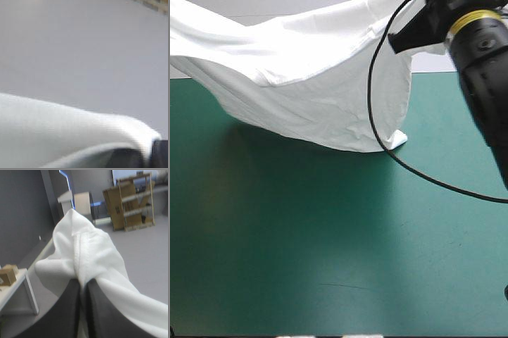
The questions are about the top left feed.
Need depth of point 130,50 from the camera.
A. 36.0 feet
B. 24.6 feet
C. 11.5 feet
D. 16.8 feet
C.
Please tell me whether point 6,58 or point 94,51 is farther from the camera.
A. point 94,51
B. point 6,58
A.
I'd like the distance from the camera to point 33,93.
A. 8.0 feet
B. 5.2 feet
A.
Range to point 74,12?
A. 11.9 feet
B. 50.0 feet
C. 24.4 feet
A.
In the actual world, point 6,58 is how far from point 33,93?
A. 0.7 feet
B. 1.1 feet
B.
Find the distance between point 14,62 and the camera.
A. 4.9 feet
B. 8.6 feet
B.
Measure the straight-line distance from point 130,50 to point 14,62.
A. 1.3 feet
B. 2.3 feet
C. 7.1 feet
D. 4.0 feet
D.
